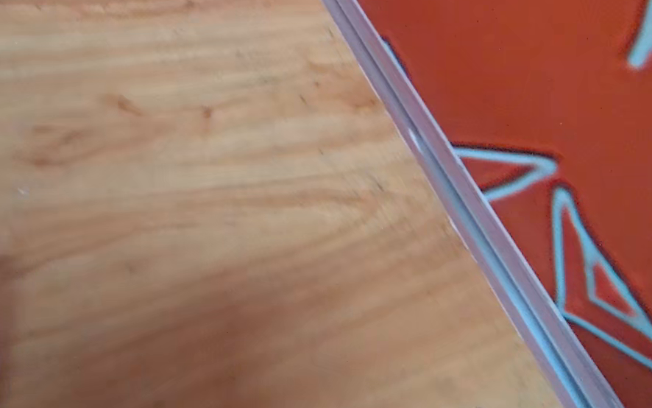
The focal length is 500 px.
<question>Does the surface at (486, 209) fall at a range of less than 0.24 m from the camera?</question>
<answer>Nope.</answer>
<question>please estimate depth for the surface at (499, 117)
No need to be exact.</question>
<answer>31 cm.</answer>
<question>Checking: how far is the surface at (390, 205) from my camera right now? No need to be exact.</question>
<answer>25 cm.</answer>
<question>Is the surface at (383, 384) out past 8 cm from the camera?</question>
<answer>Yep.</answer>
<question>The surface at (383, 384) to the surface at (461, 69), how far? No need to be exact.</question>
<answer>20 cm.</answer>
